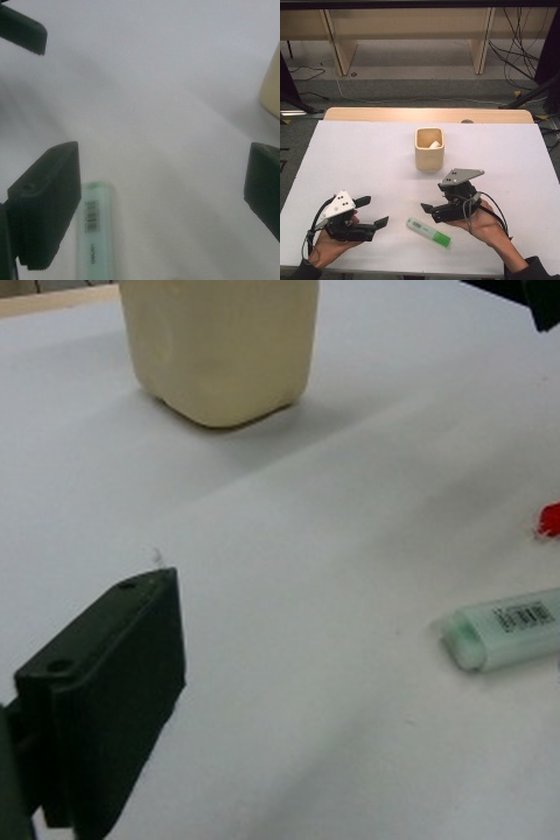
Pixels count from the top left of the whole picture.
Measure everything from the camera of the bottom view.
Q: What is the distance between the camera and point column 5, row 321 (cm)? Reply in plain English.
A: Estimated at 37.3 cm.
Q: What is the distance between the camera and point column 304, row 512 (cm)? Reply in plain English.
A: About 24.3 cm from the camera.
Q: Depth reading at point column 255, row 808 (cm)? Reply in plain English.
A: 14.5 cm, roughly.
